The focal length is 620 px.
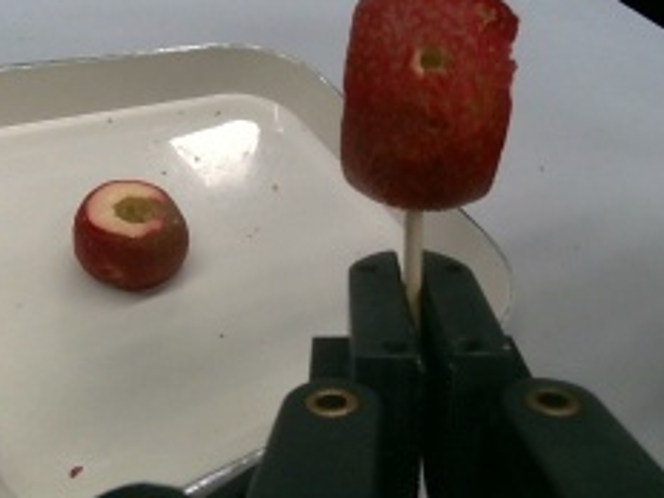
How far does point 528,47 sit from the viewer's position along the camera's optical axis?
0.358 meters

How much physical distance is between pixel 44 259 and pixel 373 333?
121 millimetres

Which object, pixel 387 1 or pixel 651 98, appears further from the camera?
pixel 651 98

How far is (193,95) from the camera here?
23.5 cm

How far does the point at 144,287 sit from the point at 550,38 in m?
0.309

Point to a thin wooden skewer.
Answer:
(416, 241)

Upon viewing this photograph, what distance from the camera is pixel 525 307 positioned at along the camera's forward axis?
0.202 meters

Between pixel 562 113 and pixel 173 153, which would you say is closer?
pixel 173 153

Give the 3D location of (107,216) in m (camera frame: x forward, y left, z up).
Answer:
(0.158, 0.057, 0.008)

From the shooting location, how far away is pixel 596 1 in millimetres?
444

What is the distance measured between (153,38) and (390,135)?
0.730ft

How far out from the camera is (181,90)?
23.2 cm

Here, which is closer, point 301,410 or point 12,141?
point 301,410

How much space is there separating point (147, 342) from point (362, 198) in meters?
0.093

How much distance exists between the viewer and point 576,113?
312 mm

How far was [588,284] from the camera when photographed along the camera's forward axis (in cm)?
21.7

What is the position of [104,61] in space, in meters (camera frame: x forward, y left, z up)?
(0.212, 0.076, 0.063)

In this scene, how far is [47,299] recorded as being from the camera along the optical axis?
0.519 ft
